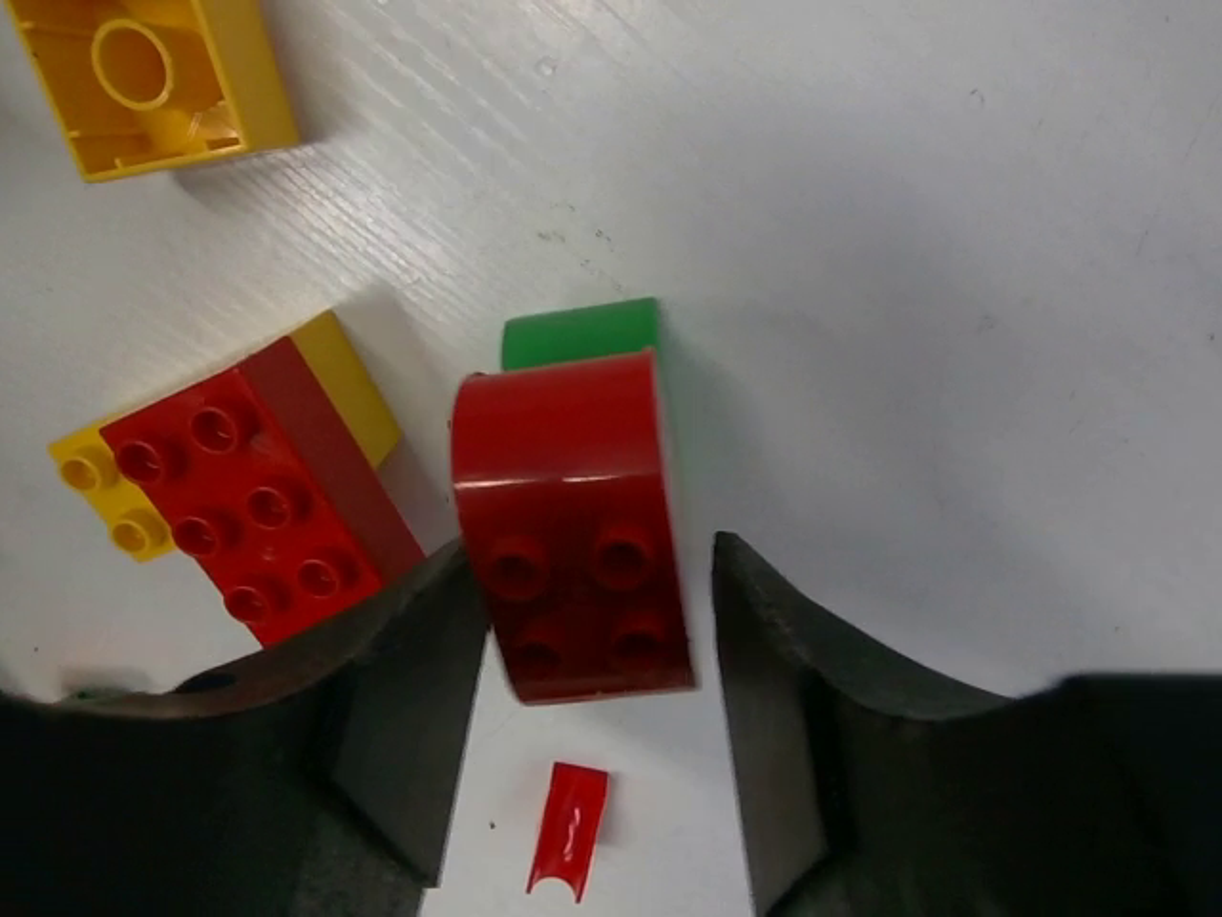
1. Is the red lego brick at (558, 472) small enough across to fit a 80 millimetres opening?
yep
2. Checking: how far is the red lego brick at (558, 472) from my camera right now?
around 118 millimetres
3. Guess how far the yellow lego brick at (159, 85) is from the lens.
around 127 millimetres
